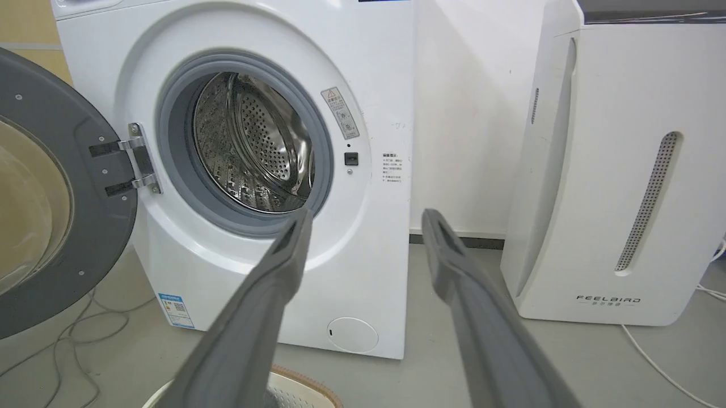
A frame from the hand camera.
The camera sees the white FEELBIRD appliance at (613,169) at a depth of 51.2 cm.
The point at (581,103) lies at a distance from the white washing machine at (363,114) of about 39.7 cm.
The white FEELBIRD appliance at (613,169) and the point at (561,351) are 43.2 cm apart.
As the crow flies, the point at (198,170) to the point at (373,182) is 39.4 cm.
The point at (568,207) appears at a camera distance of 55.9 cm.
